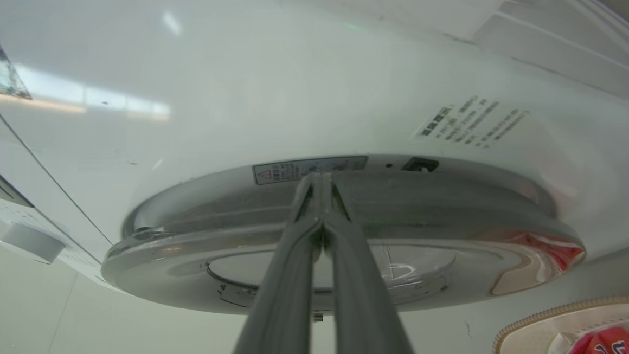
Query: More than 72 mm between the camera and pixel (69, 168)?
Result: yes
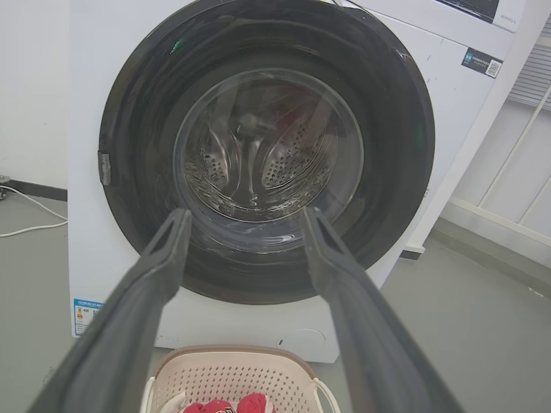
Query: More than 200 mm between the camera and pixel (191, 19)?
Result: yes
